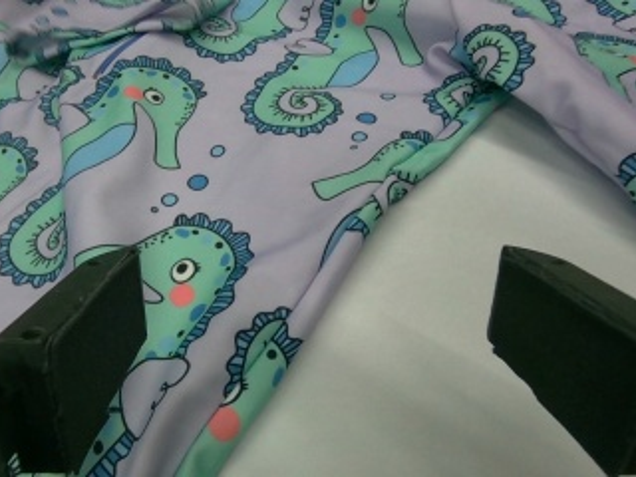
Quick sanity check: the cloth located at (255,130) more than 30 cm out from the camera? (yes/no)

no

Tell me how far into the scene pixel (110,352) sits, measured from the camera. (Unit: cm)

It's roughly 7.7 cm from the lens.

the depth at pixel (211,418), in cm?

Maybe 11.3 cm.

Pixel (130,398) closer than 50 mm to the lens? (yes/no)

no

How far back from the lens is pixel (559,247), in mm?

About 147 mm from the camera.

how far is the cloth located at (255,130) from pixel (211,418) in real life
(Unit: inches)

It's about 4.6 in.

